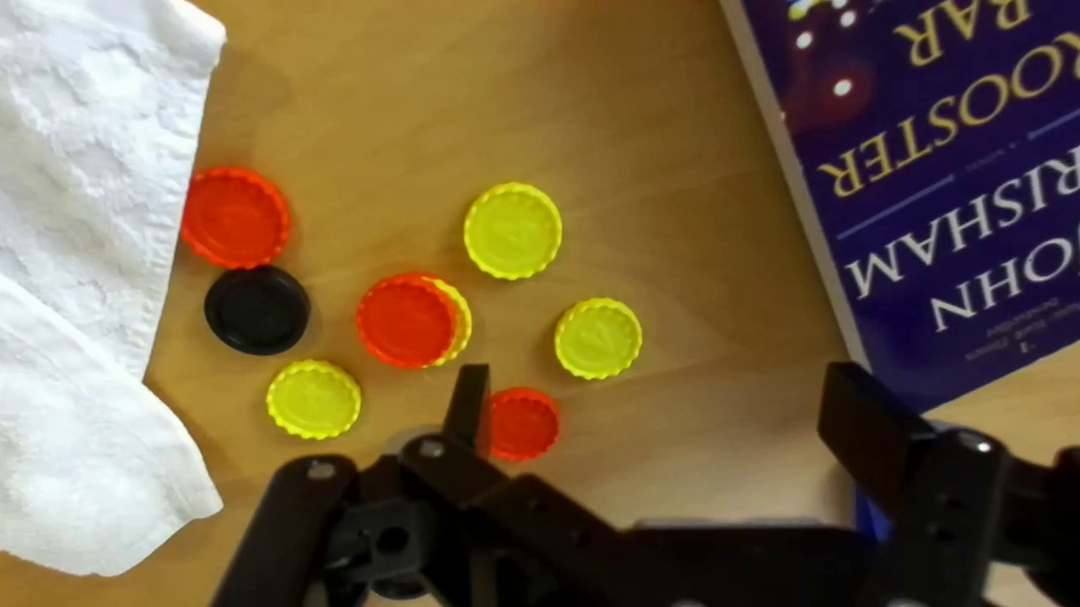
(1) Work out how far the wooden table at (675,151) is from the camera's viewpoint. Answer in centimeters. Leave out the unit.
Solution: 19.7
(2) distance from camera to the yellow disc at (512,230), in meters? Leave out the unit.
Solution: 0.200
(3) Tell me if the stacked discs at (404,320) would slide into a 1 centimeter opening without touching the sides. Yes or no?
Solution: No
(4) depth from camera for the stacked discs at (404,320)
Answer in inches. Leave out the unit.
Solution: 7.9
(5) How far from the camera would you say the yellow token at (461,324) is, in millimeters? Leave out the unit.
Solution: 208
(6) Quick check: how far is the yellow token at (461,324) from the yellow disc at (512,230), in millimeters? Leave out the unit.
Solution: 36
